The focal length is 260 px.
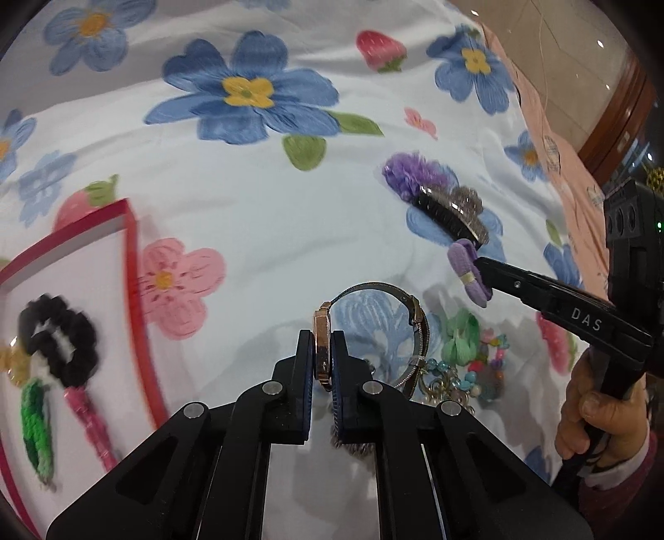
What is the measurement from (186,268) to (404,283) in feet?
0.556

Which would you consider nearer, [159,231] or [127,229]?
[127,229]

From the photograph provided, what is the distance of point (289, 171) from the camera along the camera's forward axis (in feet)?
0.772

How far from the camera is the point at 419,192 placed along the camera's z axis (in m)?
0.253

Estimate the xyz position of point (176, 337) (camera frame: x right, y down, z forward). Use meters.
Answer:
(-0.092, 0.041, 0.144)

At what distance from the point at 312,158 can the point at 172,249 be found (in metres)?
0.168

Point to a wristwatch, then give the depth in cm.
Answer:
(322, 345), 11.3 cm

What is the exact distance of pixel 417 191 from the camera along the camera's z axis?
255 mm

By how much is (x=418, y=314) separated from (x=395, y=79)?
49.6cm

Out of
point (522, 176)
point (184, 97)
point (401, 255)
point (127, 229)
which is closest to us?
point (127, 229)

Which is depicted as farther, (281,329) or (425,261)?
(425,261)

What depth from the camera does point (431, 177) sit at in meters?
0.258

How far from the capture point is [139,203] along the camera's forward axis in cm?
18.1

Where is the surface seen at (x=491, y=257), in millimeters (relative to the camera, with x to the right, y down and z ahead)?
(196, -18, 245)

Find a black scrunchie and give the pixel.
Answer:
[58,335]

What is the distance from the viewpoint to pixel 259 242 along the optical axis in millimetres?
191

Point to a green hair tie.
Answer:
(459, 332)

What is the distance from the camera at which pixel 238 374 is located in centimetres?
14.2

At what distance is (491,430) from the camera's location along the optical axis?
0.134 meters

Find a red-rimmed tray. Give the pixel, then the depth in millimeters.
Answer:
[136,316], 129 millimeters

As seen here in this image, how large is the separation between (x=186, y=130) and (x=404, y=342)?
0.312 meters
